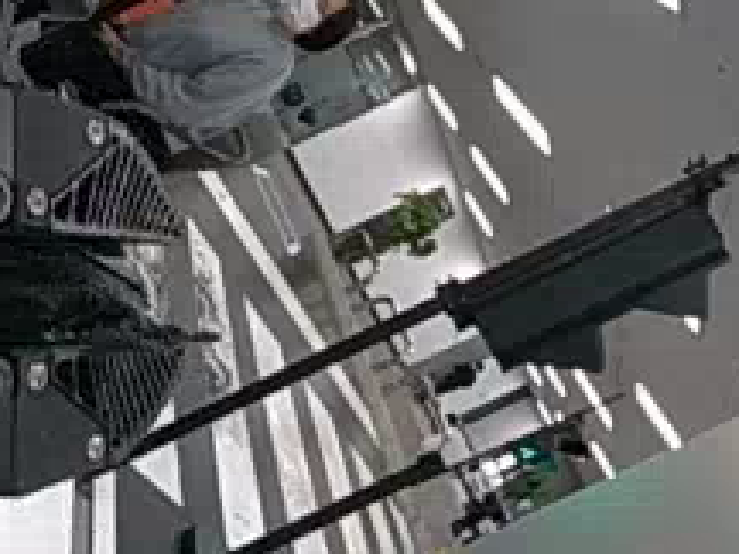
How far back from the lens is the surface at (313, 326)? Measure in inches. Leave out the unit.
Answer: 277.1
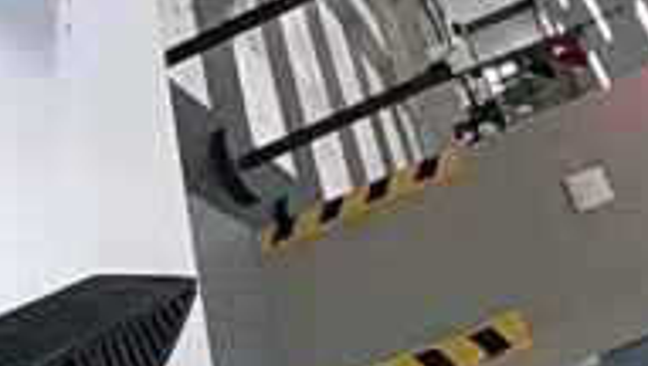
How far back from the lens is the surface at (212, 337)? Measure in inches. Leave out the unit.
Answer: 89.1
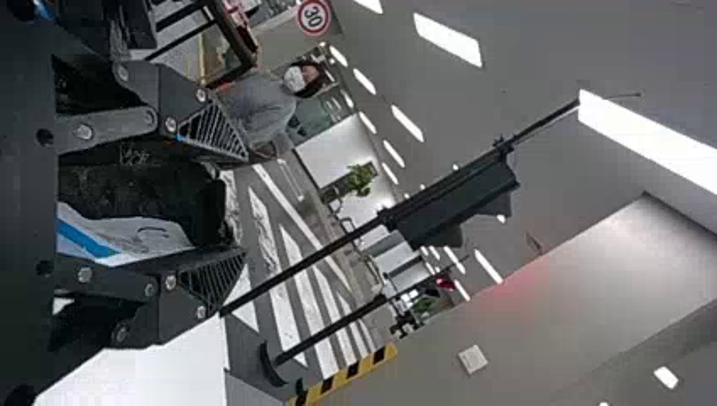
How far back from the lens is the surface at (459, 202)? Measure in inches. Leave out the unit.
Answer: 80.1
